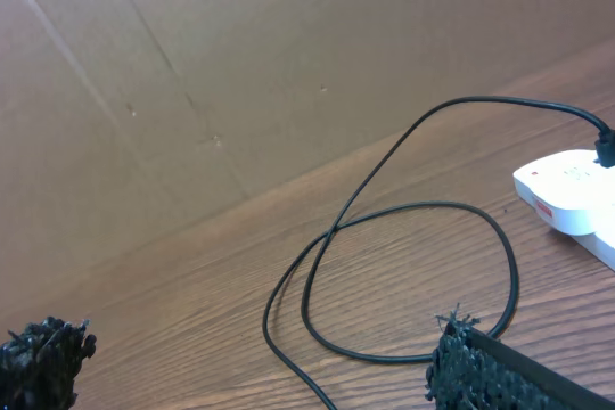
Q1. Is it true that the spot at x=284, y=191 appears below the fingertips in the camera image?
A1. no

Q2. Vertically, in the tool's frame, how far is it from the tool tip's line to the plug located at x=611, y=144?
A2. up by 0.3 inches

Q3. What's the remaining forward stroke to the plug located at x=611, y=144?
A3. 6.3 inches

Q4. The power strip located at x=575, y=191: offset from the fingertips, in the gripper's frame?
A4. right by 8.4 inches; down by 1.0 inches; forward by 6.3 inches

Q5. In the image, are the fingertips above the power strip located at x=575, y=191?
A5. no

